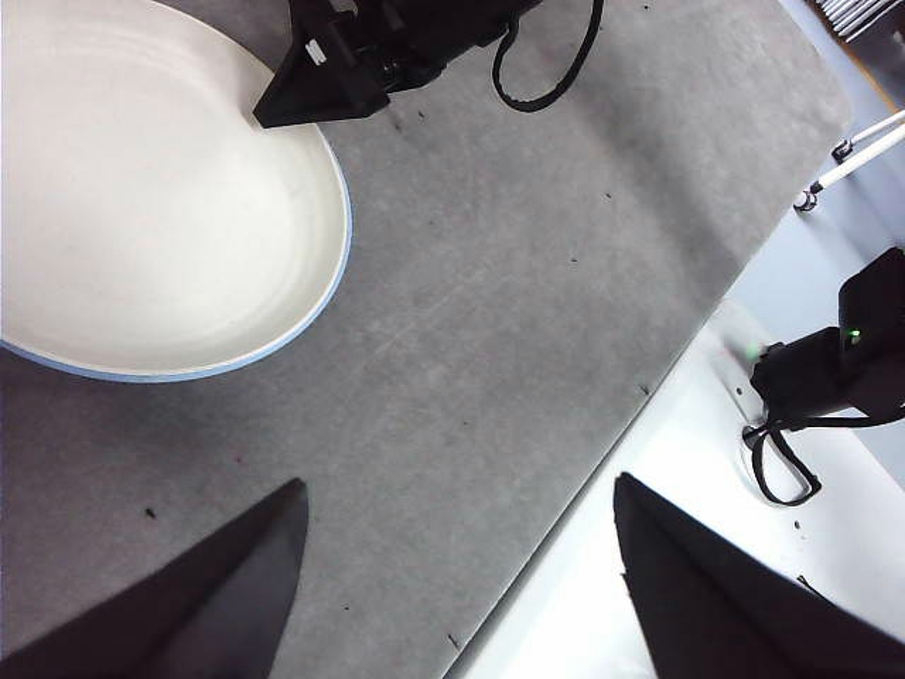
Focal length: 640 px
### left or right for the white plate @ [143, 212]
left

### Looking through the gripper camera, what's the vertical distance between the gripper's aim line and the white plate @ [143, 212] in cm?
up: 2.1

